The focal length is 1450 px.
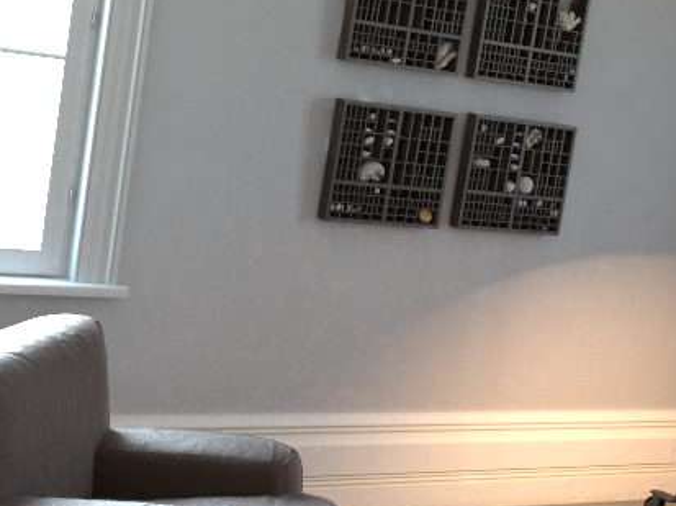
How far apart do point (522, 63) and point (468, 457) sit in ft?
4.79

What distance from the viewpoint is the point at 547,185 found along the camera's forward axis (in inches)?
211

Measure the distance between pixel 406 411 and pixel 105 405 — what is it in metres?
1.66

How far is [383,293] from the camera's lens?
513 cm

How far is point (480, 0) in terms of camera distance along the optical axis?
5.09 metres

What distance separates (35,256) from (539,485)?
2198 millimetres

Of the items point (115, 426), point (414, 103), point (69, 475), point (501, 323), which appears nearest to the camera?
point (69, 475)

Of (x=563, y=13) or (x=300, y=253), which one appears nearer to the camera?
(x=300, y=253)

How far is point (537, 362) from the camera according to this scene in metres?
5.54

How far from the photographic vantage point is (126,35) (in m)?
4.46

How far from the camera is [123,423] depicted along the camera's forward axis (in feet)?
15.4

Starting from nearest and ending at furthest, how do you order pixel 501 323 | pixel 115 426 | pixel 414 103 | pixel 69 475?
pixel 69 475 < pixel 115 426 < pixel 414 103 < pixel 501 323

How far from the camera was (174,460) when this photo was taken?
3765 mm

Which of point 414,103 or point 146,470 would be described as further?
point 414,103

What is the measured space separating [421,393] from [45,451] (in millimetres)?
2100

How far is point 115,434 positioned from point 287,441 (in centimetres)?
122

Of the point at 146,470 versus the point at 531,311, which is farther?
the point at 531,311

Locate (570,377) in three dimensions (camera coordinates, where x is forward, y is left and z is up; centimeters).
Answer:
(564, -90, -48)

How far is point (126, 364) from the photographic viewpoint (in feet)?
15.3

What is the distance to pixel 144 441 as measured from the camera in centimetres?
382

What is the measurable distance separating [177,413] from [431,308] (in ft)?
3.34

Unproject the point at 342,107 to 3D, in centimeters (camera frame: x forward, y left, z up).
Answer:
(483, -2, 49)

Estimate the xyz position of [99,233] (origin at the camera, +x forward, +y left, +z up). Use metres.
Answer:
(4.53, 0.74, 0.06)
